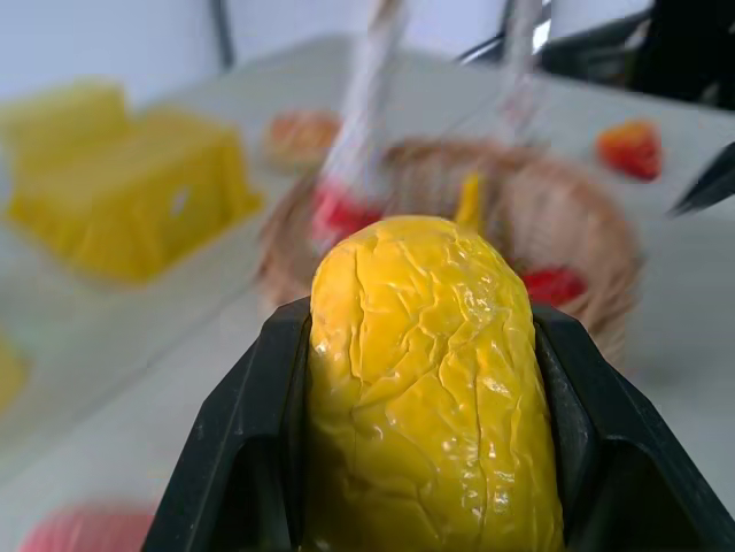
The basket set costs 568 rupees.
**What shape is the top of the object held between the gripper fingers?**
It is rounded, like a dome.

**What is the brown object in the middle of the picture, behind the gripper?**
It is a woven basket with a few things in it.

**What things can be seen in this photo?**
A wrinkled yellow object, black gripper fingers, a basket, a yellow packet-like object, and some red items

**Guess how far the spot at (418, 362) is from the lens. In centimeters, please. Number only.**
6.9

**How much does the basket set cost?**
The basket set costs 568 rupees.

